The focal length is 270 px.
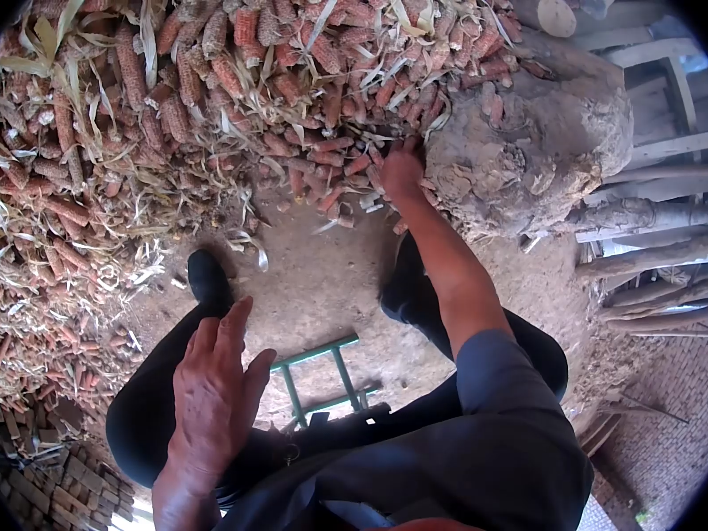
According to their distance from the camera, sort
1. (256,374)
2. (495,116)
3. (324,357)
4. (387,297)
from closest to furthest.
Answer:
(256,374) → (495,116) → (387,297) → (324,357)

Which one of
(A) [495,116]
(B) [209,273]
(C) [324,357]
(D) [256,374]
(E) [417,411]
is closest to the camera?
(D) [256,374]

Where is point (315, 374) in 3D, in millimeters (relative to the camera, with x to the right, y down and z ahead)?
(-116, 329, 773)

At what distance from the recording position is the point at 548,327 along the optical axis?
977 millimetres

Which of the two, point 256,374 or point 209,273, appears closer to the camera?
point 256,374

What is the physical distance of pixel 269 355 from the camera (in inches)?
9.81

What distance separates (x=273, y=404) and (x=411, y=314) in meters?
0.560

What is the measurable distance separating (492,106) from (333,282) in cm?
56.2

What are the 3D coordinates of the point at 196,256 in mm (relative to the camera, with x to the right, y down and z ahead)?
(-373, -21, 569)

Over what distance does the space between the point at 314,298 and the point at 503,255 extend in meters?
0.620

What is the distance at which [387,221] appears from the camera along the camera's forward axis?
676 millimetres

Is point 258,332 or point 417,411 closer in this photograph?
point 417,411

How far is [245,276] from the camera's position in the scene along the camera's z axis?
64.2 centimetres

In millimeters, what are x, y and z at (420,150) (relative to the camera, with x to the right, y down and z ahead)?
(160, -272, 593)

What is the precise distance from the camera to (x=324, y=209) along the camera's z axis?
63.1 centimetres

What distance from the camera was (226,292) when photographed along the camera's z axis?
60.6 centimetres

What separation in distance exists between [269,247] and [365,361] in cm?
45.1

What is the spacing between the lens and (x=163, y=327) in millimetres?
649

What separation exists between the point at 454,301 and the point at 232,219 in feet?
1.707

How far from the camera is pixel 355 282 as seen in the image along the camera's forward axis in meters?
0.723

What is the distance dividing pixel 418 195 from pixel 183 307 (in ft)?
2.155

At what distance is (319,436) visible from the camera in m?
0.459

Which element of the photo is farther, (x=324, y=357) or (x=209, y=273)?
(x=324, y=357)
